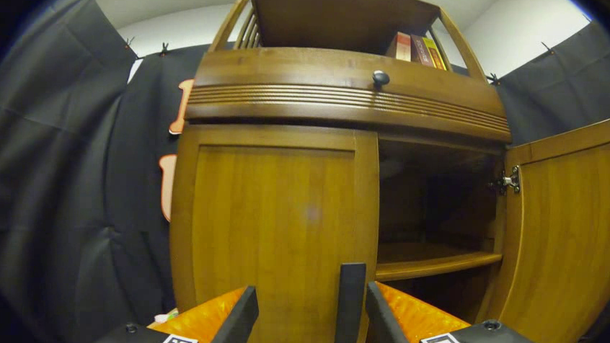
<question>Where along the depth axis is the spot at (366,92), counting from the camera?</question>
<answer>32.1 cm</answer>
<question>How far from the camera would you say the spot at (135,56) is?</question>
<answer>89.9 cm</answer>
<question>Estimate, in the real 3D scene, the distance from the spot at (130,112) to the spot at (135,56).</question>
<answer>47.5 cm</answer>
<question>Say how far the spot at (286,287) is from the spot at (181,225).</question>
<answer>16.6 cm</answer>
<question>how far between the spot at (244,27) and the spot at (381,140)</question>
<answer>56.2 cm</answer>
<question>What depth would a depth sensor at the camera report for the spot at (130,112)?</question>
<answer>82.1 cm</answer>
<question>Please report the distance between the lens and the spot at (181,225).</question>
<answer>26.5 cm</answer>
